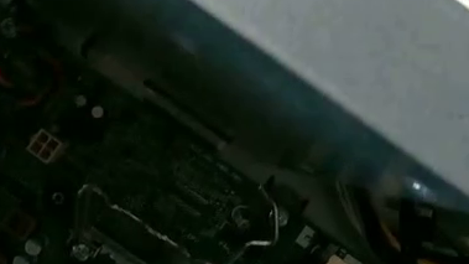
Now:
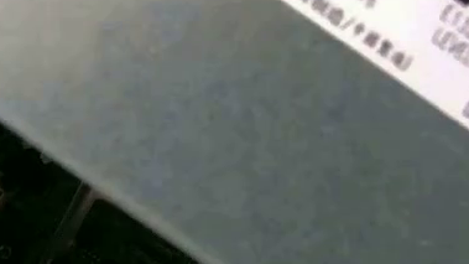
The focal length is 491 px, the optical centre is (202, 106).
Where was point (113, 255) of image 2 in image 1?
[153, 202]
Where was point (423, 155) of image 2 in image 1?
[434, 18]
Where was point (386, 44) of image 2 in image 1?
out of view
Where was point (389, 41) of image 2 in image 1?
out of view
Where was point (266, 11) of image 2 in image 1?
out of view
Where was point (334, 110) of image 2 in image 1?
out of view
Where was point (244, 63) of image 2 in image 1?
out of view
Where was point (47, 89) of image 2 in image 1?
out of view
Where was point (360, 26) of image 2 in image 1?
out of view
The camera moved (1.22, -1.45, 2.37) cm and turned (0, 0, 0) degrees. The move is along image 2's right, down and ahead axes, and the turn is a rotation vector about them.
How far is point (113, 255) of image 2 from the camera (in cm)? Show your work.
Match in image 1: (153, 202)
Lens distortion: small
Corrected for the turn = (153, 202) rotated by (0, 0, 0) degrees = (153, 202)
Parallax in y = 202 − 255 = -53 px
Pixels from centre = 202 − 106 = 96 px
Depth = (focal length × move down − pixels from centre × move ahead) ÷ parallax = (491 × (-1.45) − 96 × 2.37) ÷ (-53) = (-711.95 − 227.52) ÷ (-53) = -939.47 ÷ (-53) = 17.7 cm
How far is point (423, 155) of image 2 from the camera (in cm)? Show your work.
Match in image 1: (434, 18)
Lens distortion: small
Corrected for the turn = (434, 18) rotated by (0, 0, 0) degrees = (434, 18)
Parallax in y = 18 − 155 = -137 px
Pixels from centre = 18 − 106 = -88 px
Depth = (focal length × move down − pixels from centre × move ahead) ÷ parallax = (491 × (-1.45) − (-88) × 2.37) ÷ (-137) = (-711.95 − (-208.56)) ÷ (-137) = -503.39 ÷ (-137) = 3.7 cm
